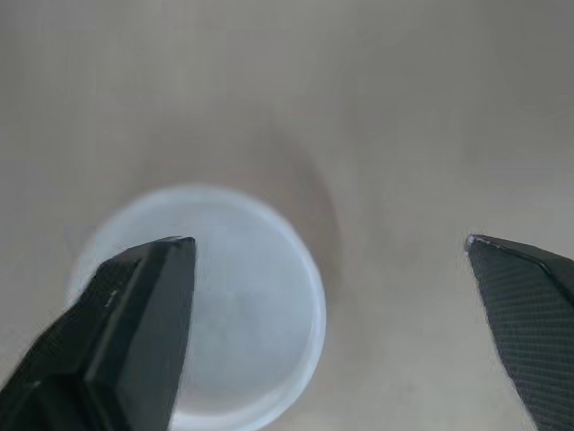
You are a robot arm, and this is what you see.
distance between point (x=47, y=241) and the white lid @ (x=231, y=332) ... 6.1 cm
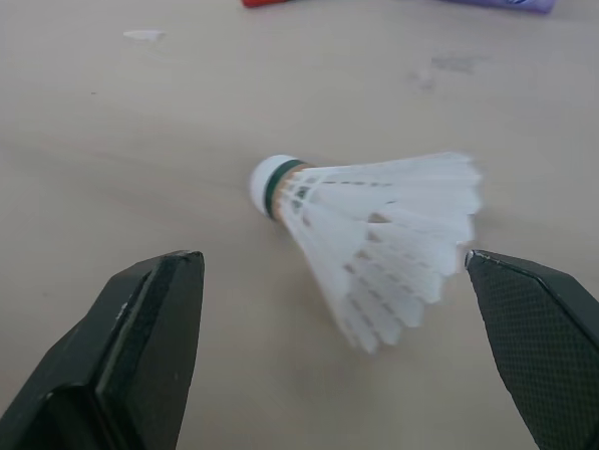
distance between point (x=584, y=301) and the shuttlecock @ (x=376, y=235) ... 7.0 cm
